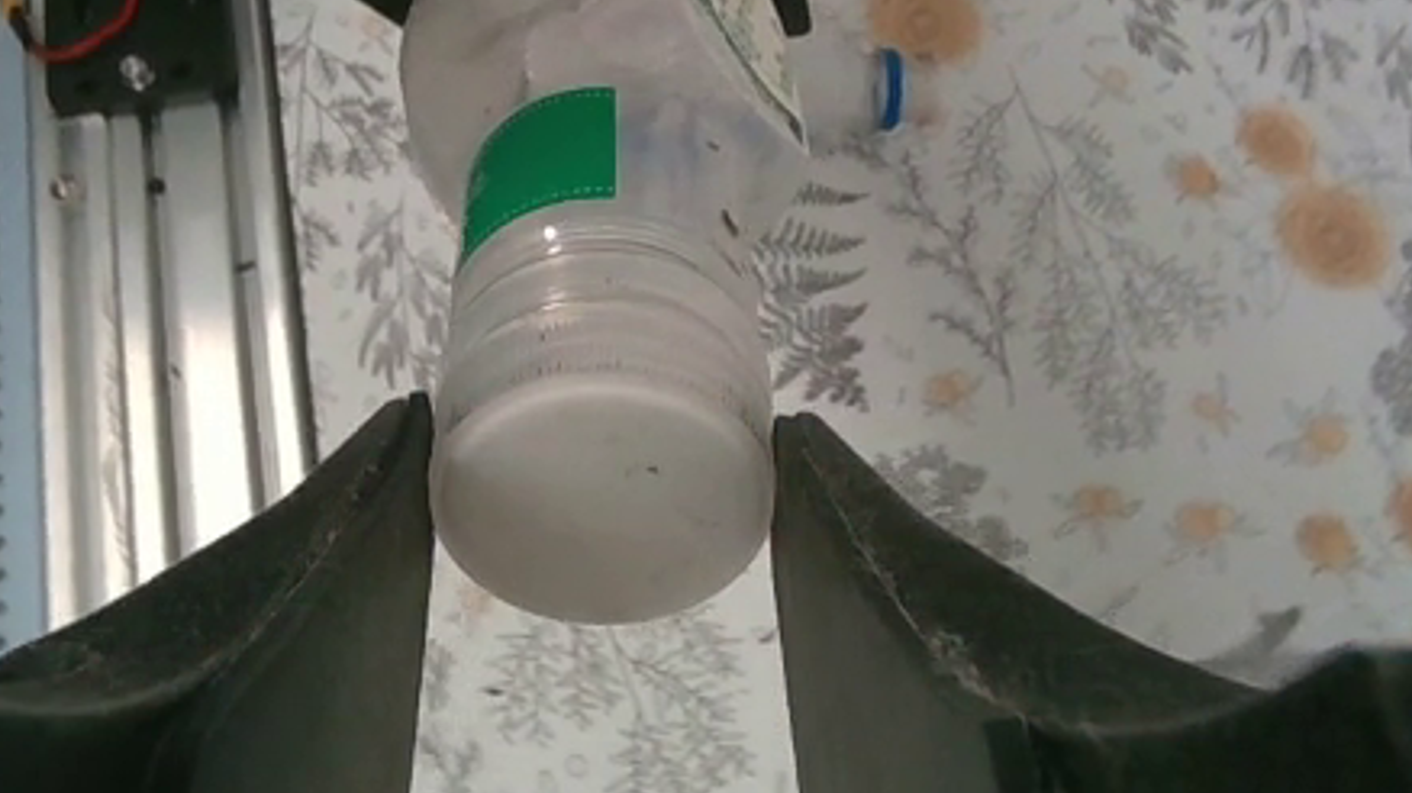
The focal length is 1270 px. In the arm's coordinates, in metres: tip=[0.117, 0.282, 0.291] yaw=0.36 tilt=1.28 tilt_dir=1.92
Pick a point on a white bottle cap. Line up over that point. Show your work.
White bottle cap: pixel (601, 472)
Spot straight below the gripper: (607, 435)
Gap right in the image ≈ -0.001 m
Gap up in the image ≈ -0.006 m
Image right, in the arm's axes = (cos(yaw), sin(yaw)) = (cos(0.36), sin(0.36)) = (0.936, 0.352)
Image up, in the arm's axes = (-sin(yaw), cos(yaw)) = (-0.352, 0.936)
Move = gap right * image right + gap up * image up = -0.001 * (0.936, 0.352) + (-0.006) * (-0.352, 0.936) = (0.001, -0.006) m
Target = tip + move = (0.117, 0.282) + (0.001, -0.006) = (0.118, 0.276) m
Distance to move = sqrt(0.001^2 + (-0.006)^2) = 0.006 m
Lined up before the move (within 0.02 m)? 0.006 < 0.02, so yes
